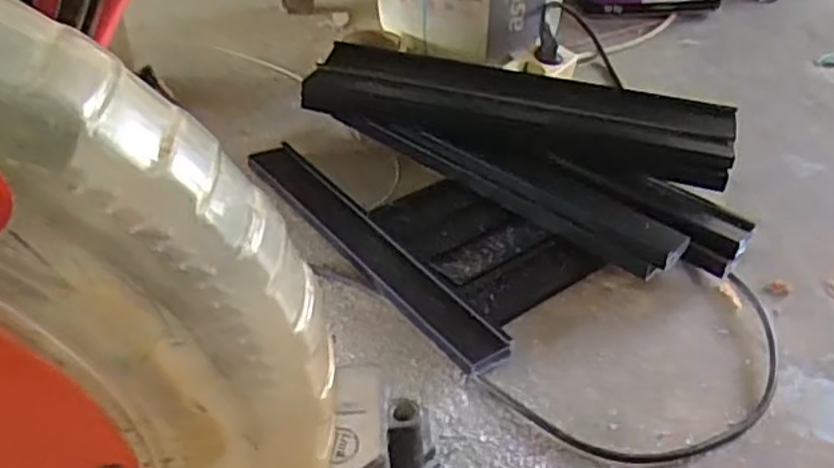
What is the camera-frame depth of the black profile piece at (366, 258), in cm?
76.2
